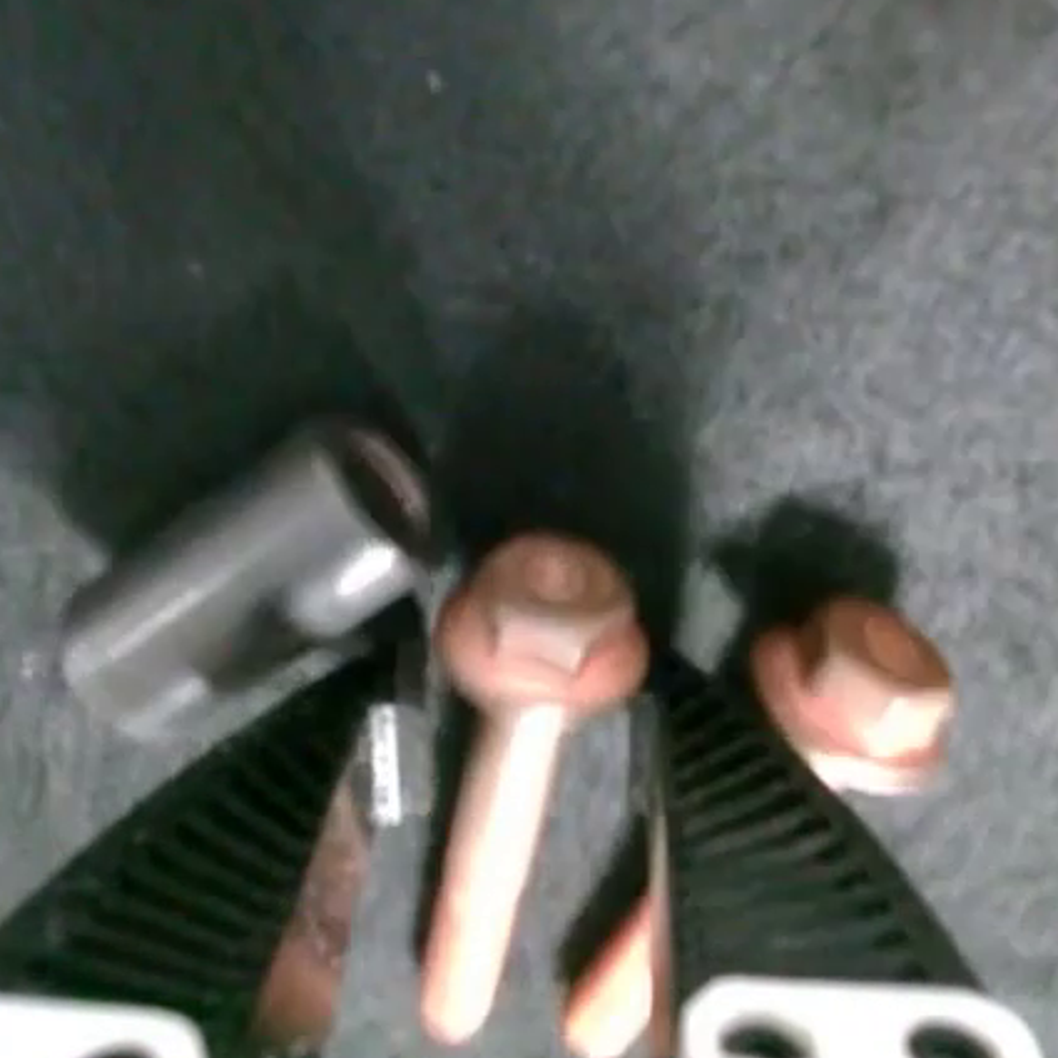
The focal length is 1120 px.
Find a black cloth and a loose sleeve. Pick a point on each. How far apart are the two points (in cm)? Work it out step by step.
Black cloth: pixel (1009, 240), depth ≈ 9.6 cm
Loose sleeve: pixel (225, 598), depth ≈ 11.1 cm
Gap across the image ≈ 7.7 cm
Depth gap = 11.1 − 9.6 = 1.5 cm
Straight-line distance = √(gap across the image² + depth gap²) = √(7.7² + 1.5²) = 7.8 cm
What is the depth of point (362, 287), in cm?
10.3
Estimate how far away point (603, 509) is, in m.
0.113
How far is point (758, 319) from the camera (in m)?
0.102
